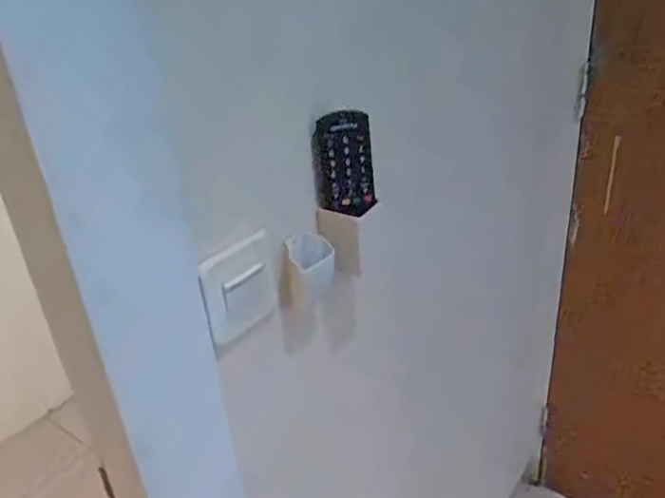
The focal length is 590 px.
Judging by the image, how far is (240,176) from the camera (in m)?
0.55

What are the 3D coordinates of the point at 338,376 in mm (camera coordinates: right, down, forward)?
(6, 132, 611)

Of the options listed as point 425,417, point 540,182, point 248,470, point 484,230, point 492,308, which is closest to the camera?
point 540,182

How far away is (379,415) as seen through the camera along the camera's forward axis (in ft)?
2.00

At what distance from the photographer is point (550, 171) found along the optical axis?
1.036 feet

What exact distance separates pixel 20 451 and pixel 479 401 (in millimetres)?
1953

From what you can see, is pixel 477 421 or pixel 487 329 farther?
pixel 477 421

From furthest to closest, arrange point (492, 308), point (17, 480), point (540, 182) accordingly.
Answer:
1. point (17, 480)
2. point (492, 308)
3. point (540, 182)

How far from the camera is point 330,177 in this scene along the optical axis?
1.874ft

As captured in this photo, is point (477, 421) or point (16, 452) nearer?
point (477, 421)

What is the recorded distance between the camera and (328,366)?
2.007ft

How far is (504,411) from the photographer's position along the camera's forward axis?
54.9cm

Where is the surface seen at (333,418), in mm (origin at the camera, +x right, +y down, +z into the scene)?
(2, 181, 628)

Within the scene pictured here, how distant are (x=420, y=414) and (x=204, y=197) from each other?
305 mm

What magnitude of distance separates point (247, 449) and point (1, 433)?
1845 millimetres

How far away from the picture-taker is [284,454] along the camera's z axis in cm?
65.6

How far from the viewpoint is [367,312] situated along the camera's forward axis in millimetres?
564

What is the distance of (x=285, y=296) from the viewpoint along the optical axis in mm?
578

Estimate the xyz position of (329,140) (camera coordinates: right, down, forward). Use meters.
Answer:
(-0.003, -0.102, 0.553)

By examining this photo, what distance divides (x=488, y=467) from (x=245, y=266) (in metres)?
0.31

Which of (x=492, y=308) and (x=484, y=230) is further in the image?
(x=492, y=308)

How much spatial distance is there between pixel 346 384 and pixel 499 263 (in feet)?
0.80

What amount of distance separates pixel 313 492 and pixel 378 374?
17.1 centimetres
